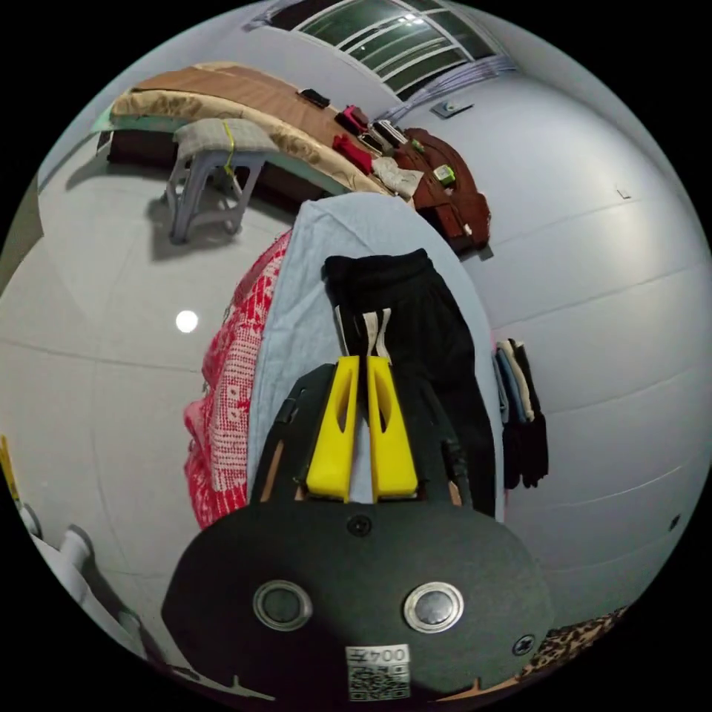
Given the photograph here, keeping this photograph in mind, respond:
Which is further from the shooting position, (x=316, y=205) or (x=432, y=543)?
(x=316, y=205)

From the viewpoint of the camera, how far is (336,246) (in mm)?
212

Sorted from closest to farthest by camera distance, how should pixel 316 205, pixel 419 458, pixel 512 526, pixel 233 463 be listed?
pixel 419 458, pixel 233 463, pixel 316 205, pixel 512 526

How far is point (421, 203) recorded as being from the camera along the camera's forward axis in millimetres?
1097

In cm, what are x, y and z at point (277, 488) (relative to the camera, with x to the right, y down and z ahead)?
(-2.7, 4.1, 5.9)

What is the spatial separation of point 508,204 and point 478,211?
23.3 centimetres

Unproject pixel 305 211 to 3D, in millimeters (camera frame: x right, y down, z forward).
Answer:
(-61, -173, 194)

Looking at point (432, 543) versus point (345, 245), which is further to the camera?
point (345, 245)

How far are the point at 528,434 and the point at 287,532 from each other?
880 mm

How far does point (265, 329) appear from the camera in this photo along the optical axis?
0.136 m

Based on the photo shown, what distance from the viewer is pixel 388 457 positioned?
0.231 feet

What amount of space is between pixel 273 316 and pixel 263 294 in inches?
0.78

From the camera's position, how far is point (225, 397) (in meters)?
0.110

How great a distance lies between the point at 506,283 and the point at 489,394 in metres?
0.827

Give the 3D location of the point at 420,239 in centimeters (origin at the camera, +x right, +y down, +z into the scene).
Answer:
(14.4, -29.5, 43.4)

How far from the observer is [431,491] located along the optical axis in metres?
0.059

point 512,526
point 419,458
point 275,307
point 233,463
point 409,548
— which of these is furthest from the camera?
point 512,526

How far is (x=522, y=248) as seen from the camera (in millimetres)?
909

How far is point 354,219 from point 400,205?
26.4 centimetres

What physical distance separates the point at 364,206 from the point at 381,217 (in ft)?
0.145

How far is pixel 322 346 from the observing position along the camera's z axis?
0.168 m

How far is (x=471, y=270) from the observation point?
3.816 feet

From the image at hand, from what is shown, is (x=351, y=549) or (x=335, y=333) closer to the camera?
(x=351, y=549)
